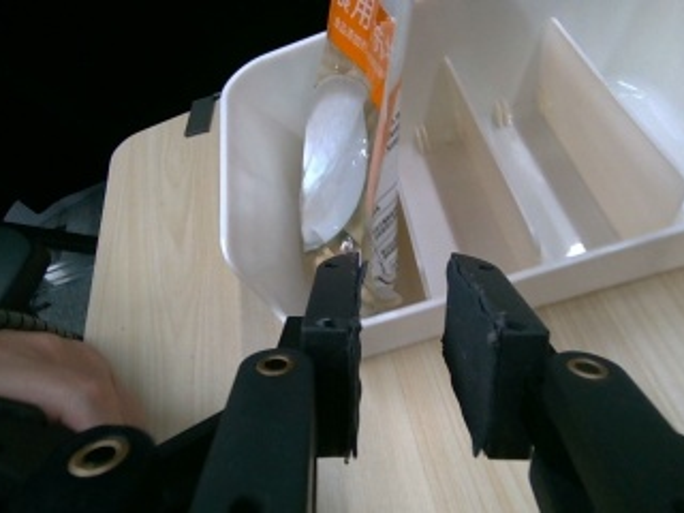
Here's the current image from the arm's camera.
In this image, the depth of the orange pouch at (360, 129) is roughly 0.21 m.
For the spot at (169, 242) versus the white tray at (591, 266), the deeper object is the spot at (169, 242).
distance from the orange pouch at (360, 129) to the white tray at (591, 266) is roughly 0.11 m
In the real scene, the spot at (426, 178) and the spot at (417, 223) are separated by 0.03 m, point to point.
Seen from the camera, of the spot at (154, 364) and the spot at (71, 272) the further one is the spot at (71, 272).
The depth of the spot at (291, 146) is 0.27 m.
